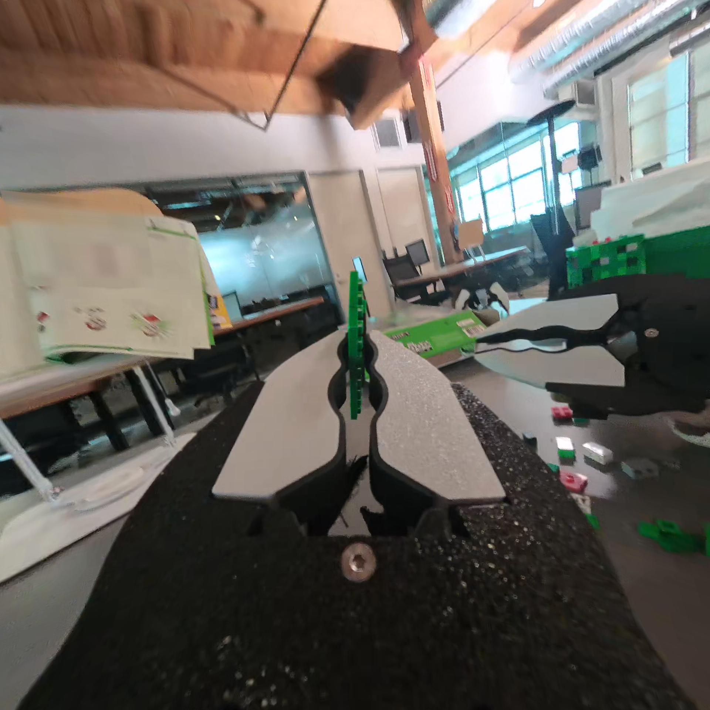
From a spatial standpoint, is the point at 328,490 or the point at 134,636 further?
the point at 328,490

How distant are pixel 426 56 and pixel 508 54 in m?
1.733

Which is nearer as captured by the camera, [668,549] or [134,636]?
[134,636]

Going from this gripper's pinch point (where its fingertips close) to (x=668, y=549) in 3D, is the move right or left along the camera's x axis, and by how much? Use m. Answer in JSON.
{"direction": "right", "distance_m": 0.166}

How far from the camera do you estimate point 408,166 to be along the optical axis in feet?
16.095

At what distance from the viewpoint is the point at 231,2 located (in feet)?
7.494

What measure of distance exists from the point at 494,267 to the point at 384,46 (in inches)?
99.96

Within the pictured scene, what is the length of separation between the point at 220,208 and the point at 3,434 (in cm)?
392.6

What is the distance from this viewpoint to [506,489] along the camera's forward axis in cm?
6.5

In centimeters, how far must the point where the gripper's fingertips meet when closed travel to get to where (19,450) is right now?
47.1

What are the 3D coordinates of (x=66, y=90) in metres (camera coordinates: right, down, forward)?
(-2.608, -2.390, 2.691)

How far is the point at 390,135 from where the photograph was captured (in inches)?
181.73

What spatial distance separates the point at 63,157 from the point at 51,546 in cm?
400.2

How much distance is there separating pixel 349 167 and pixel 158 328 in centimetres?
479.7

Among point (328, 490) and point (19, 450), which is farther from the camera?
point (19, 450)

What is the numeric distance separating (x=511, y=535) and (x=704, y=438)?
0.823ft

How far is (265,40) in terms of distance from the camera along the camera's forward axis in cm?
308.7

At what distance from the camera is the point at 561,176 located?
4618 mm

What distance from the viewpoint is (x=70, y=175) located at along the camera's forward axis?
2.808m

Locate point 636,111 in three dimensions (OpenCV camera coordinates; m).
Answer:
(4.519, -3.919, 4.786)

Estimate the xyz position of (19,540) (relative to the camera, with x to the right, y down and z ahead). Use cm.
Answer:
(-37.3, 20.6, 33.1)

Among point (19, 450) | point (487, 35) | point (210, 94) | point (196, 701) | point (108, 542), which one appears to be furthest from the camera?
point (487, 35)

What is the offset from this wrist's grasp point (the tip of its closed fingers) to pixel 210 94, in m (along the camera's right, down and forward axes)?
(-1.590, -2.851, 3.127)

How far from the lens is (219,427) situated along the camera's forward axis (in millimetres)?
79

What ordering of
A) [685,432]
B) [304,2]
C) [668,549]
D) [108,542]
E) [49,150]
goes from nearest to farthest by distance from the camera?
[668,549]
[685,432]
[108,542]
[304,2]
[49,150]

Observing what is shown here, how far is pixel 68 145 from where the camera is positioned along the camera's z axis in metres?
2.781

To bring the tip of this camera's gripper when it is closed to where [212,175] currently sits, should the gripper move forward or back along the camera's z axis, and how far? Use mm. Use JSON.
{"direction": "forward", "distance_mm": 3283}
